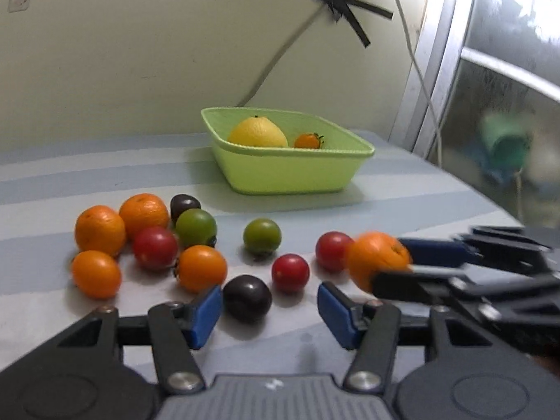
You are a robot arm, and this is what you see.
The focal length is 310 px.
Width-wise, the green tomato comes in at 2.7 cm.
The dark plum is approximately 2.9 cm in width.
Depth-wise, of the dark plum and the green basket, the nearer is the dark plum.
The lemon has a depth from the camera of 29.8 cm.
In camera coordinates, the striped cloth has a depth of 23.8 cm.
